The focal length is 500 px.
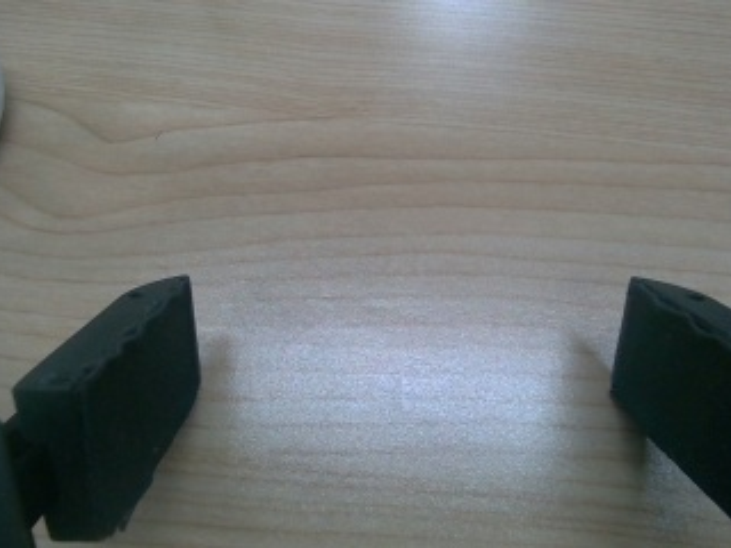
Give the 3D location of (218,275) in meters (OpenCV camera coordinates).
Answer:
(-0.034, 0.000, 0.114)

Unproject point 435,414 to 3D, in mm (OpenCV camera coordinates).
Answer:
(14, 28, 100)

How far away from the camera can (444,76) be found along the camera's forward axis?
0.144 metres

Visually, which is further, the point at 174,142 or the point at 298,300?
the point at 174,142

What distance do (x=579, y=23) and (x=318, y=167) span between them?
0.098 metres

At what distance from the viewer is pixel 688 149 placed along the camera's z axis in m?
0.132

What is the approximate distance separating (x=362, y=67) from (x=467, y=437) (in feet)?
0.350

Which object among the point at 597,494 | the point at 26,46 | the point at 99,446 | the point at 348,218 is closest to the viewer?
the point at 99,446

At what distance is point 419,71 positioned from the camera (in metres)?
0.145

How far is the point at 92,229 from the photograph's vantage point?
119 millimetres

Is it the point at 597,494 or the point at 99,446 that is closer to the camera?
the point at 99,446

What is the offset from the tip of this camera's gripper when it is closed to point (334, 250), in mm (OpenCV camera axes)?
(-15, -12, 5)

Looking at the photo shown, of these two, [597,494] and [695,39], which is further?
[695,39]

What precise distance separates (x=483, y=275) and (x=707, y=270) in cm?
5.3

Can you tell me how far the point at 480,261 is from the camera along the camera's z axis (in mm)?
116

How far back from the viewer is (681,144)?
133 millimetres

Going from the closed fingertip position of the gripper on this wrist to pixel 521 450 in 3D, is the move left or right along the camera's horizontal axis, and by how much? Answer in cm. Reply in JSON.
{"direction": "right", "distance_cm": 2.3}

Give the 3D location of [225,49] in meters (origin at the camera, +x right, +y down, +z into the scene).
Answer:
(-0.042, -0.068, 0.149)

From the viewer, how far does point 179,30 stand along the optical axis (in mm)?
153

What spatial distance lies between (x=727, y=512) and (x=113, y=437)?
0.082 m

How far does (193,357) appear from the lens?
0.086 metres

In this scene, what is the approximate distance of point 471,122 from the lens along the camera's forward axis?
0.136m

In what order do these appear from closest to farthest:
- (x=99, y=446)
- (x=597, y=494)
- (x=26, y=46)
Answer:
(x=99, y=446)
(x=597, y=494)
(x=26, y=46)

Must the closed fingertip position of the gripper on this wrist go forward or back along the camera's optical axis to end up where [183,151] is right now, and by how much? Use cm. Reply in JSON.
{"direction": "forward", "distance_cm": 1.8}

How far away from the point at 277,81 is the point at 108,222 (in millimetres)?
61

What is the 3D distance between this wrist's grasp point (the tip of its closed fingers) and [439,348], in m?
0.014

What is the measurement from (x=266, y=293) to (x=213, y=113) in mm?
59
